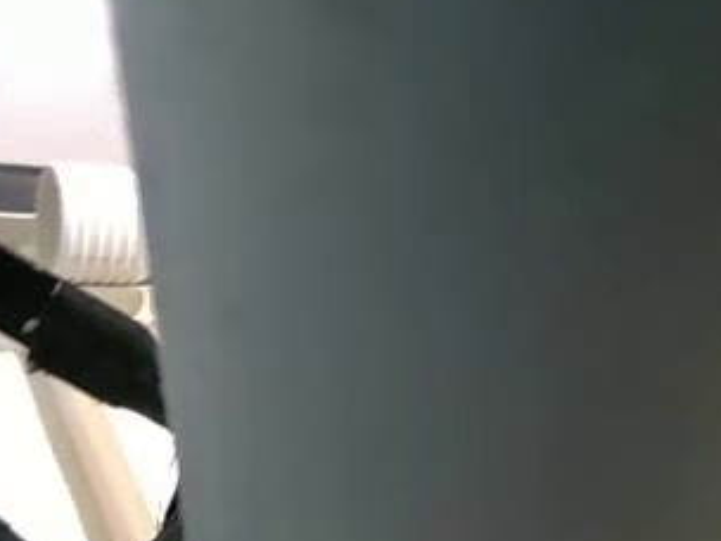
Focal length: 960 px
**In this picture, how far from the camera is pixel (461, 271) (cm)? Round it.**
roughly 4 centimeters

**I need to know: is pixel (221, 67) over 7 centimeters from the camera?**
no

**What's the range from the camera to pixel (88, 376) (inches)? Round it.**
roughly 11 inches

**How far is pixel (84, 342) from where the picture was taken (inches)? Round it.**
roughly 10 inches

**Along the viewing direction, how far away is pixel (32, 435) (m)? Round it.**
roughly 0.31 meters

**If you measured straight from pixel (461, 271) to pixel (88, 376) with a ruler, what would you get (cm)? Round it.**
roughly 24 centimeters

